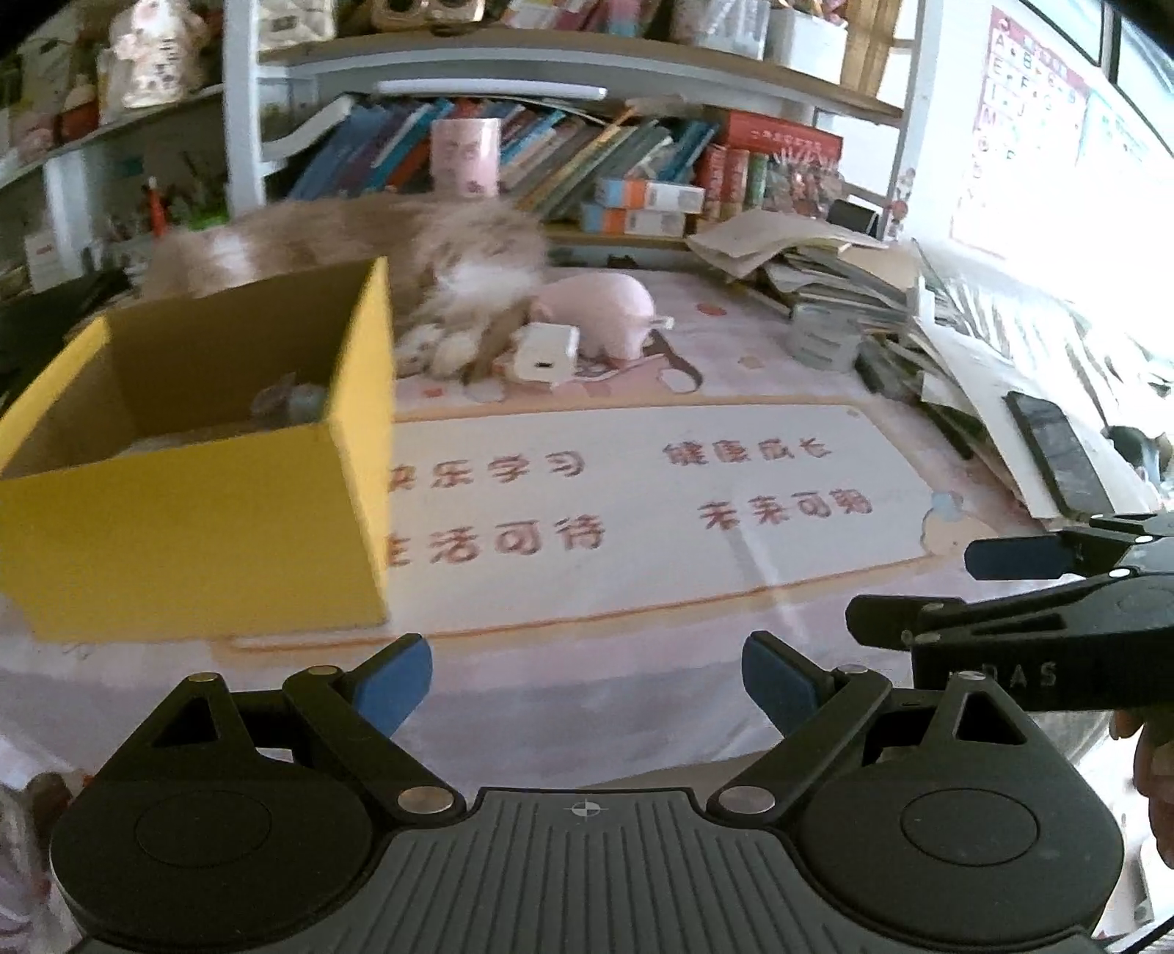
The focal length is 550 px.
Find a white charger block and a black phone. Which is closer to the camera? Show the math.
White charger block: at (545, 354), depth ~ 40.3 cm
Black phone: at (1056, 452), depth ~ 36.5 cm
Comparison: 36.5 < 40.3
Answer: black phone
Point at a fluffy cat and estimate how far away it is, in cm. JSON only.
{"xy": [353, 236], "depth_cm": 45.4}
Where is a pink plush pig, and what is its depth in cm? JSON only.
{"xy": [597, 313], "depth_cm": 44.4}
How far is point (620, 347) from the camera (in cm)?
45.7
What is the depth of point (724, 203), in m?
0.766
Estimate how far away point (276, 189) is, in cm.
59.7
